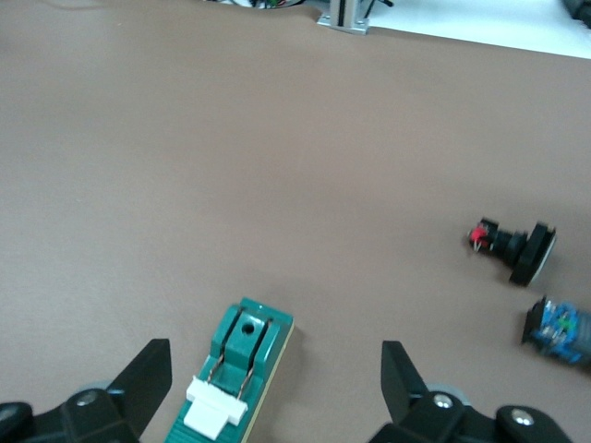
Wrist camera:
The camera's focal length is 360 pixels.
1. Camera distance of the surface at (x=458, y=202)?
0.369 metres
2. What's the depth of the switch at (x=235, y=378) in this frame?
0.238 metres
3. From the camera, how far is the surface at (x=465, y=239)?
0.343 metres
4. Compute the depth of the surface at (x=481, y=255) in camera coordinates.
0.333 metres
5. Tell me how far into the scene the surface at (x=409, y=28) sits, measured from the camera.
0.592 metres
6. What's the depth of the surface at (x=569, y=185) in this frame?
0.383 metres
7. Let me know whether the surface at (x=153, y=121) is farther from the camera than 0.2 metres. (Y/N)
Y
